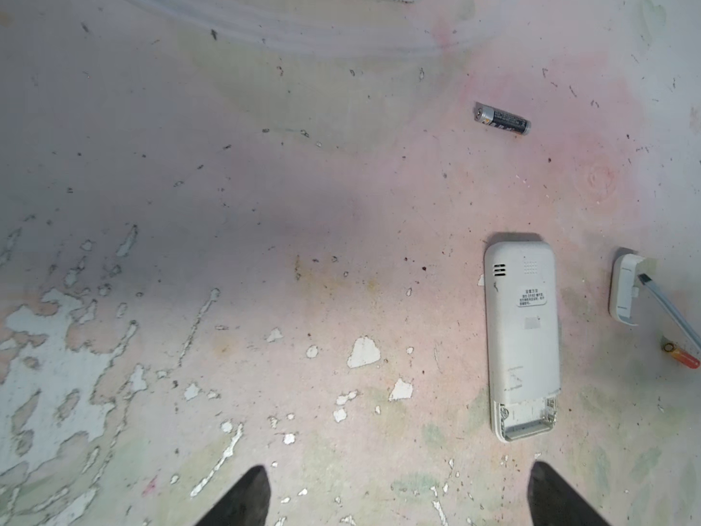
Q: Side of the orange-gold battery with respect to the end effector: left or right?
A: right
Q: Quick check: fingertips to the orange-gold battery, along the approach axis, how far (centimetres)? Digits only.
A: 18.4
